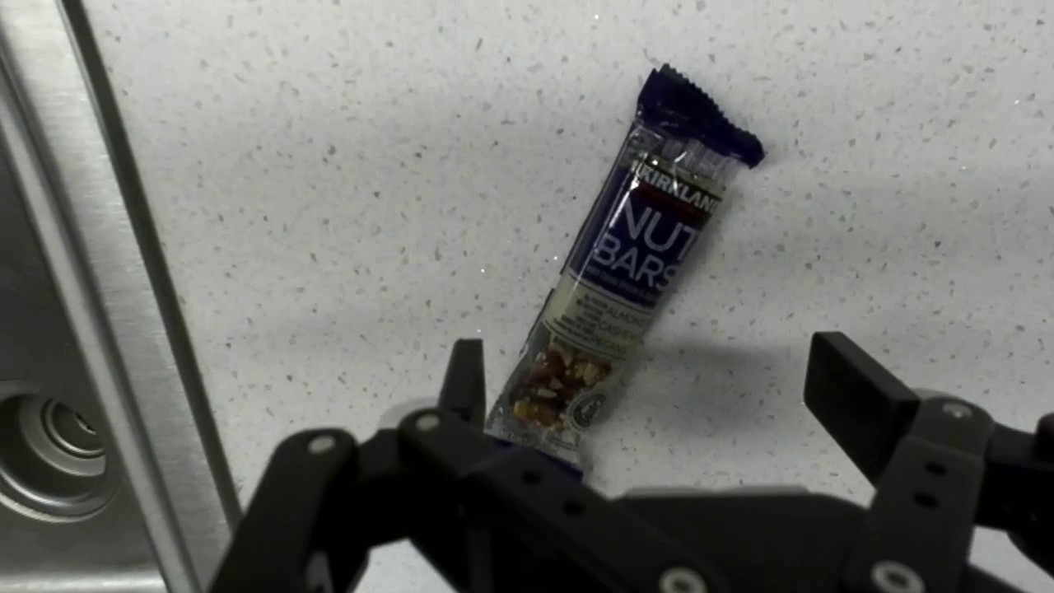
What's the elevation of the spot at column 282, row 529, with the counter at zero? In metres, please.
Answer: It's 0.149 m up.
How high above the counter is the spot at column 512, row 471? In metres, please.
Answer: It's 0.141 m up.
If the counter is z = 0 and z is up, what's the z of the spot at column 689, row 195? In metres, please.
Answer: It's 0.019 m up.
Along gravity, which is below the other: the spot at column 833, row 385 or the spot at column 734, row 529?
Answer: It's the spot at column 833, row 385.
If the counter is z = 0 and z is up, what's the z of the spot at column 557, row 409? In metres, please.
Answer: Its height is 0.017 m.
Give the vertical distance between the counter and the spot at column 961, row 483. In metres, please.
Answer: Its height is 0.143 m.
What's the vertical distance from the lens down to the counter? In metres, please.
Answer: It's 0.217 m up.
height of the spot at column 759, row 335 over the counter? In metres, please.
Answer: Its height is 0.000 m.
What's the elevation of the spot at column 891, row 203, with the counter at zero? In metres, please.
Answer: It's 0.000 m up.
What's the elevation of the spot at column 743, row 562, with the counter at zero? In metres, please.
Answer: Its height is 0.152 m.
